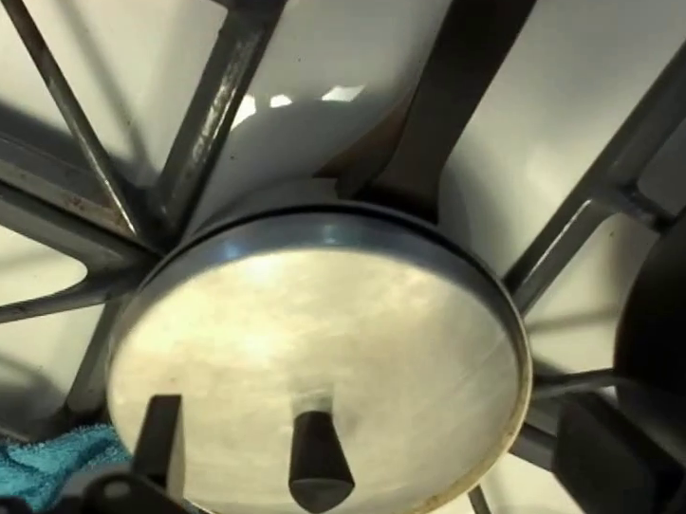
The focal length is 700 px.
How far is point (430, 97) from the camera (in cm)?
21.5
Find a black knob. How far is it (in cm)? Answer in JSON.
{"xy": [320, 476], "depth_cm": 22.3}
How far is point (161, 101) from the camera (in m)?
0.30
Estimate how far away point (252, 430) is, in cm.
25.5
